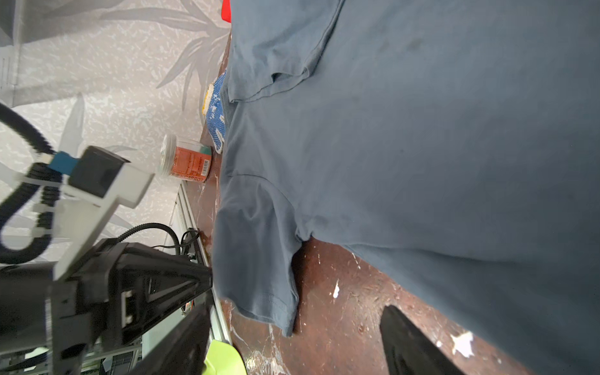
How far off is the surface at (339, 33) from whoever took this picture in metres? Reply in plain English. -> The distance from the camera to the surface at (339, 33) is 0.214 m.
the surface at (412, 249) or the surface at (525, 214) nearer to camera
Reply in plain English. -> Depth-wise, of the surface at (412, 249) and the surface at (525, 214), the nearer is the surface at (525, 214).
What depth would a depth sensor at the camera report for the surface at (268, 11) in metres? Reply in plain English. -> From where the picture was taken, the surface at (268, 11) is about 0.272 m away.
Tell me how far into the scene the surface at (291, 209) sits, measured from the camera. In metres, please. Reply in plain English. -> Measured from the camera, the surface at (291, 209) is 0.233 m away.
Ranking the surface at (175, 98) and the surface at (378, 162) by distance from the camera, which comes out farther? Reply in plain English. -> Comparing the surface at (175, 98) with the surface at (378, 162), the object at greater depth is the surface at (175, 98).
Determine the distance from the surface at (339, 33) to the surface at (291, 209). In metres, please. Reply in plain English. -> A string stretched from the surface at (339, 33) to the surface at (291, 209) would measure 0.170 m.
